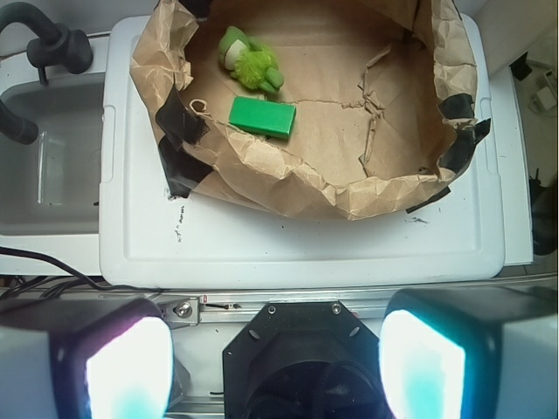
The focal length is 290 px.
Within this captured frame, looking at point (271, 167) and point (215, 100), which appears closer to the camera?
point (271, 167)

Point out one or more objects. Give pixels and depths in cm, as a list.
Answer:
- animal [249,61]: 27.6 cm

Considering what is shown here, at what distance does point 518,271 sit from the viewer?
296 mm

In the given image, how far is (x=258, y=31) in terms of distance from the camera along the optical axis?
0.303 metres

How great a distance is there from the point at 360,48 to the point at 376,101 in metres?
0.063

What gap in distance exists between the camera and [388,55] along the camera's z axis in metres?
0.295

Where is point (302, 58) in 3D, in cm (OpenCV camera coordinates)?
(4.0, -16.5, 30.2)

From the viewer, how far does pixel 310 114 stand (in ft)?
0.971

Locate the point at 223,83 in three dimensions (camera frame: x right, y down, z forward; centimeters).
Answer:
(-4.5, -13.8, 30.1)

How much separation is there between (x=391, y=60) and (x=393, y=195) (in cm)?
18.3

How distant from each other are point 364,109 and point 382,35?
0.282ft

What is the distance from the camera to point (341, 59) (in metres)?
0.300

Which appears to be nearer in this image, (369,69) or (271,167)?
(271,167)

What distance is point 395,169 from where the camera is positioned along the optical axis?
11.18 inches

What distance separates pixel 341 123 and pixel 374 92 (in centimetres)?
4.9

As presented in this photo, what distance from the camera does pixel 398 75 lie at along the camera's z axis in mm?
292

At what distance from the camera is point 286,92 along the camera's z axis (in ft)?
0.981
